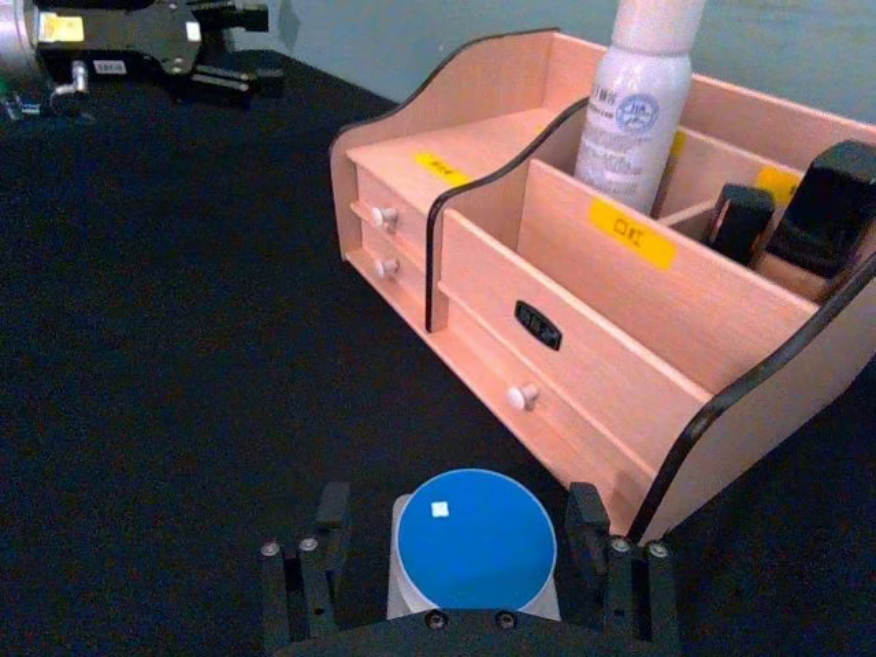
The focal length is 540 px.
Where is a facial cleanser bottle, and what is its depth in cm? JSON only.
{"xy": [643, 74], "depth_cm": 23.9}
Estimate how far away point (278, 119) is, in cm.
62.2
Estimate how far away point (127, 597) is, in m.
0.217
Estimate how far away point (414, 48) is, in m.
0.619
